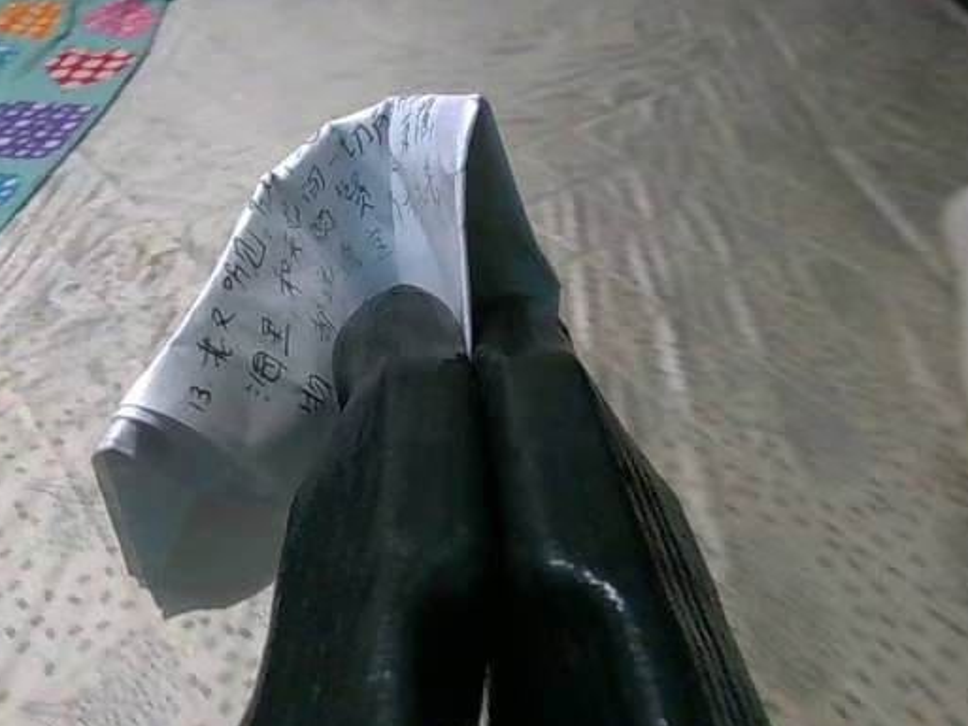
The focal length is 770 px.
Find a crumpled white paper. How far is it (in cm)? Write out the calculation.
Position in the image: (308, 353)
Edge pixels: (125, 555), (475, 120)
Apparent size = sqrt((475 - 125)^2 + (555 - 120)^2) = 558 px
Physical size: about 7.1 cm
Distance = focal length * physical size / apparent size = 770 * 7.1 / 558 = 9.8 cm
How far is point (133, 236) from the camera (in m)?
0.772
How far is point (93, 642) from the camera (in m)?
0.460
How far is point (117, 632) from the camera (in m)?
0.464
